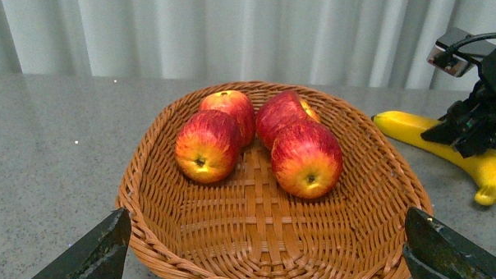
lateral offset of the red apple @ (234, 102) from the gripper fingers? left 0.3 in
Is the long yellow banana @ (401, 126) on the gripper's right or left side? right
What is the projected distance from the fingertips to the long yellow banana @ (401, 126) along the approach direction? ~12.6 in
The red apple @ (234, 102) is how far from the camera? ~14.2 in
